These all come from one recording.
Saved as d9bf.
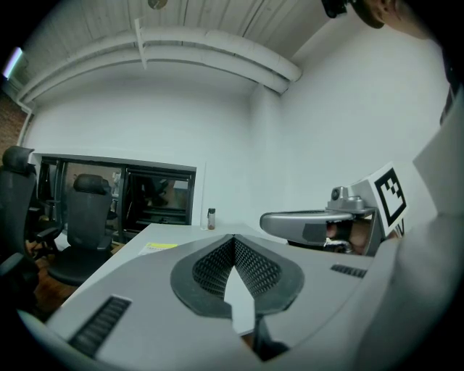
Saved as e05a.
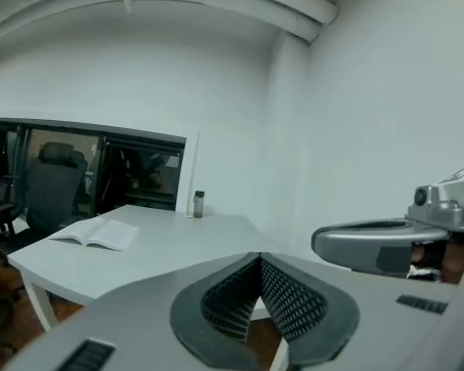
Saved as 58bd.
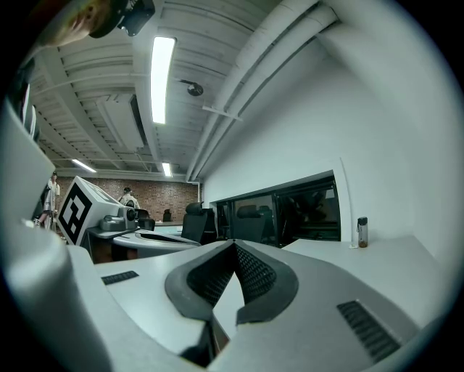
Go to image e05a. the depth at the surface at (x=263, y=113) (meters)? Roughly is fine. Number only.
1.33

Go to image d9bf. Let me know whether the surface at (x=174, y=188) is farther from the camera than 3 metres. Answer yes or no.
no

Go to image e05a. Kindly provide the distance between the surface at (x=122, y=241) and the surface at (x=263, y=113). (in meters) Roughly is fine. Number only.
1.39

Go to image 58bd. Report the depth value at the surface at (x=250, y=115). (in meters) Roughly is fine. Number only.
1.76

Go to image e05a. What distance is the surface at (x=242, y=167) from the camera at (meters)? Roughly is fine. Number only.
1.34

